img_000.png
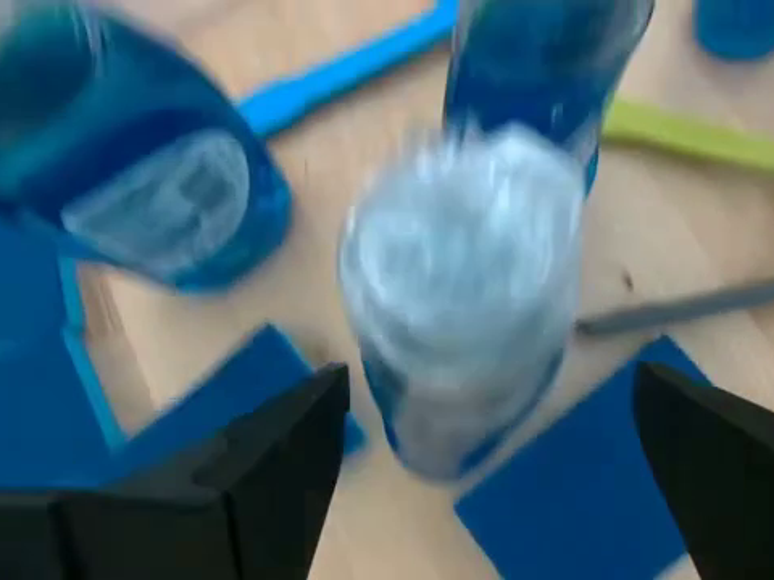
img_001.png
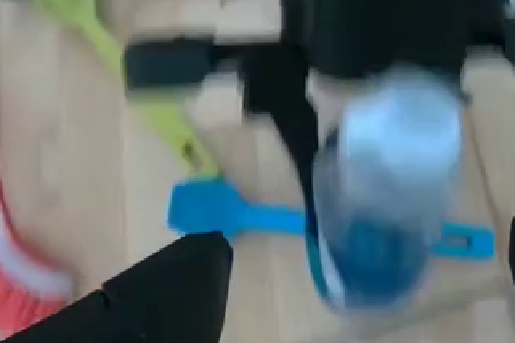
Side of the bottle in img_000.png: left.
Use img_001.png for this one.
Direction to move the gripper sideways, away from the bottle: left.
